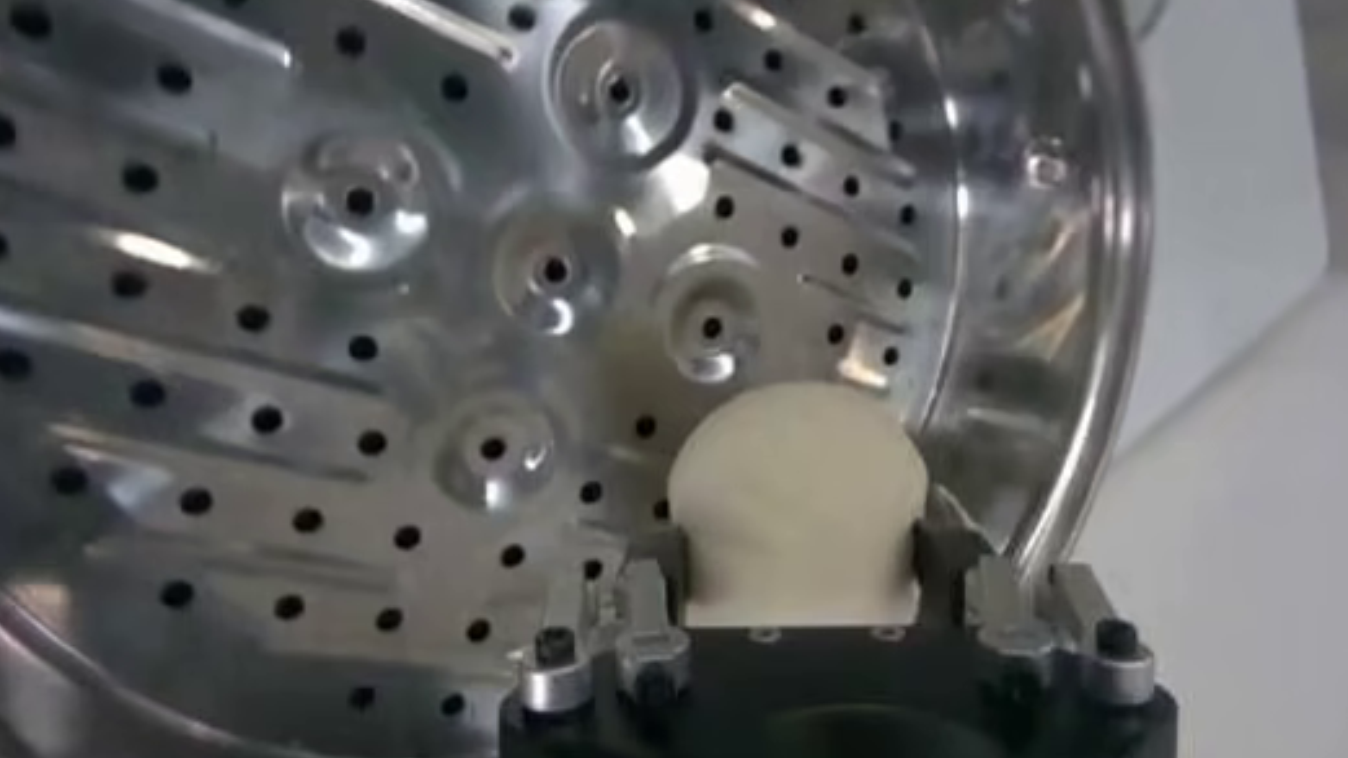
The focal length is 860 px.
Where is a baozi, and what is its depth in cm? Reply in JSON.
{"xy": [795, 498], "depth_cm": 22.9}
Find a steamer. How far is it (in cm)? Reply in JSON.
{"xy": [448, 249], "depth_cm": 21.8}
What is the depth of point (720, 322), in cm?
26.0
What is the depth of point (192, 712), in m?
0.203
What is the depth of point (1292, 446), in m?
0.549
